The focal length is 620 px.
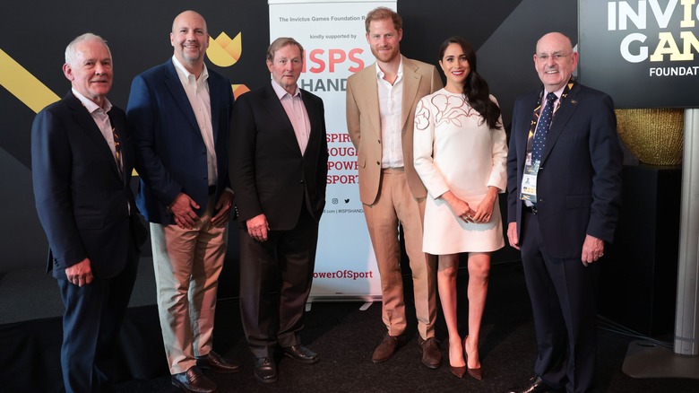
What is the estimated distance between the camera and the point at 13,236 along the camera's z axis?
455cm

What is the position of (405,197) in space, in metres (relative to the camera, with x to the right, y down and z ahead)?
(0.30, 0.01, 3.33)

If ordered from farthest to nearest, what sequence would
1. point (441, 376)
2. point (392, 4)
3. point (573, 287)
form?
point (392, 4)
point (441, 376)
point (573, 287)

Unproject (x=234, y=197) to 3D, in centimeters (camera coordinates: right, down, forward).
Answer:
(-59, 1, 316)

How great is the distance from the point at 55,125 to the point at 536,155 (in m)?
1.94

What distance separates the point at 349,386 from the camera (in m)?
3.09

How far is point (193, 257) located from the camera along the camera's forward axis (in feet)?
10.2

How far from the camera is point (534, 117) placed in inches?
107

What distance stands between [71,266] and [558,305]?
81.7 inches

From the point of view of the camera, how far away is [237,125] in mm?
3033

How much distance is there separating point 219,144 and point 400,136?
3.12ft

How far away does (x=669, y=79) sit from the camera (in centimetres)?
292

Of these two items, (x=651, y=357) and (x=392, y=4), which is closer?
(x=651, y=357)

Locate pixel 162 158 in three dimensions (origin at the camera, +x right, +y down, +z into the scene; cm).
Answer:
(-89, -18, 294)

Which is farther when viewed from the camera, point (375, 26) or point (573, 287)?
point (375, 26)

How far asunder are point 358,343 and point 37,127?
2138 mm

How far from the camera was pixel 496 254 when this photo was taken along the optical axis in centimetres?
541

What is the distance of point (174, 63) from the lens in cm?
300

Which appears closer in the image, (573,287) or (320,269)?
(573,287)

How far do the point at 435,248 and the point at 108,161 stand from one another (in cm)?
159

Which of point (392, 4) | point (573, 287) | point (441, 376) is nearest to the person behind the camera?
point (573, 287)

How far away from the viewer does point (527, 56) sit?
16.6 feet

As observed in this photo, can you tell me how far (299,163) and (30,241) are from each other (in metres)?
2.62
